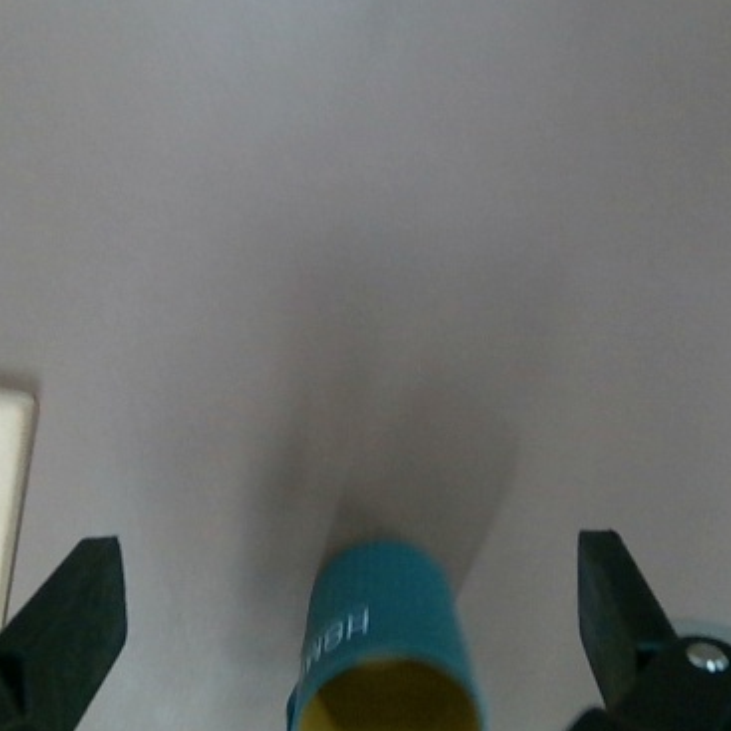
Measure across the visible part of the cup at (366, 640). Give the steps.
Real size ≈ 6.7 cm
Edges: (305, 640), (463, 640)
Size in pixels = 463 − 305 = 158 px
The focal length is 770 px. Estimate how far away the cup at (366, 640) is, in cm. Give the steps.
Distance from the camera = focal length × real size ÷ size in pixels = 770 × 6.7 ÷ 158 = 32.7 cm
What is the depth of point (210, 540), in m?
0.390
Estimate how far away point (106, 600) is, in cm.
14.1
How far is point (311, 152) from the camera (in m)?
0.367
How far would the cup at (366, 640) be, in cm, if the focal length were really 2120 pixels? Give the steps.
Distance from the camera = focal length × real size ÷ size in pixels = 2120 × 6.7 ÷ 158 = 89.9 cm
